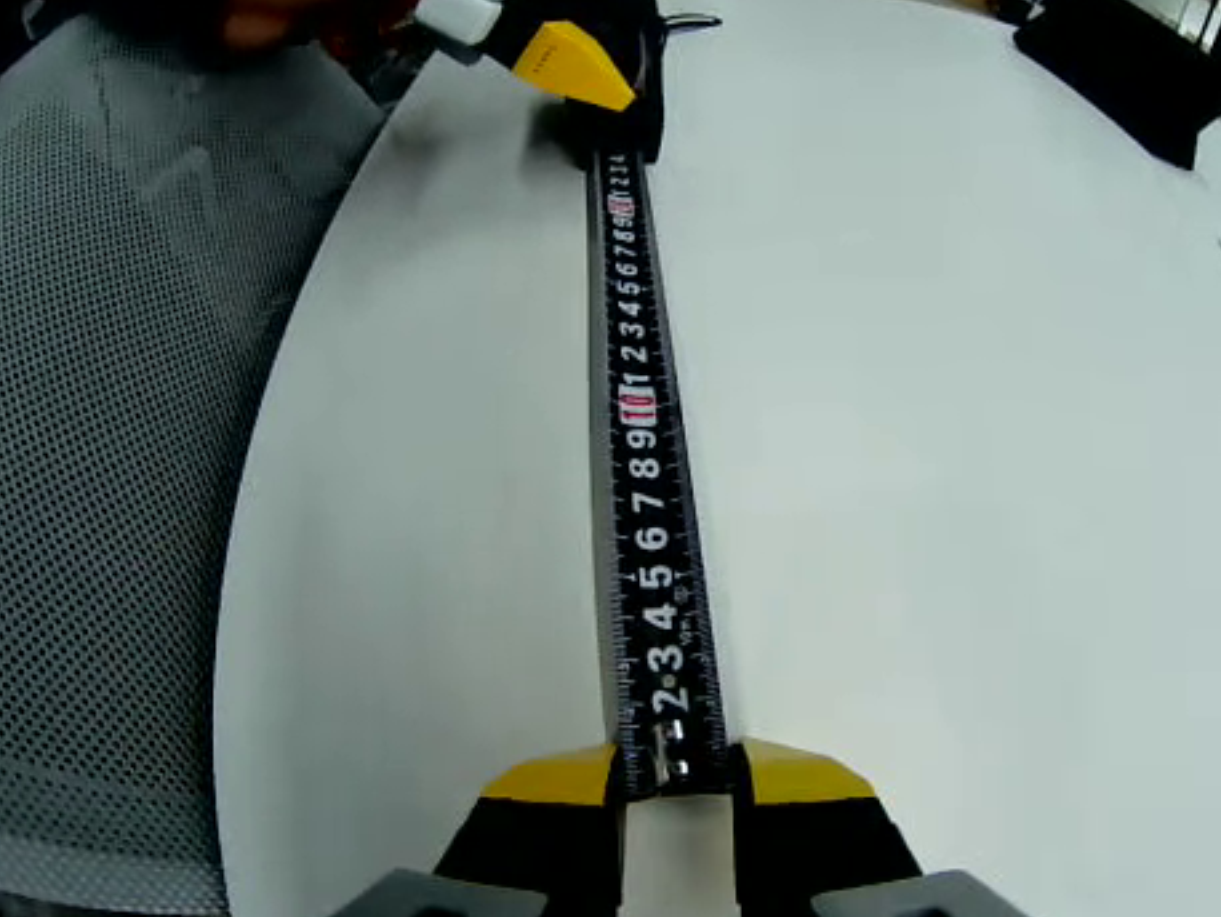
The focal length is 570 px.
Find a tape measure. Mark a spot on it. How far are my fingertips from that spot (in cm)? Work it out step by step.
Where the fingertips would meet: at (676, 739), depth: about 12.5 cm
Tape measure: at (659, 651), depth: about 12.3 cm
Ahead = object depth - fingertip depth = 12.3 - 12.5 = -0.2 cm
Right of the fingertips: about -0.4 cm
Down from the fingertips: about -2.4 cm
Distance = sqrt(ahead^2 + right^2 + down^2) = sqrt((-0.2)^2 + (-0.4)^2 + (-2.4)^2) = 2.4 cm
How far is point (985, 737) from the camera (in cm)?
12.1
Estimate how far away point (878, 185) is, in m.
0.224
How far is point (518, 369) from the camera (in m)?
0.178
